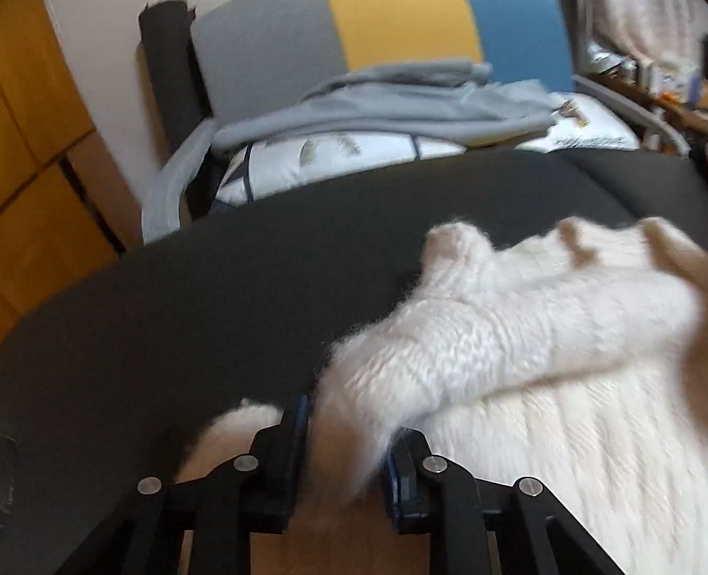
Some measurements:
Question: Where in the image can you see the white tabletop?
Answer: No white tabletop in view, so I can't say.

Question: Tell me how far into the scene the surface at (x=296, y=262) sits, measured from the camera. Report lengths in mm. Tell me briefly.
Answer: Estimated at 232mm.

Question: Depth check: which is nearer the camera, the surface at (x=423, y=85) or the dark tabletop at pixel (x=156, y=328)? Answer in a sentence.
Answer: It looks like the dark tabletop at pixel (x=156, y=328) is nearer.

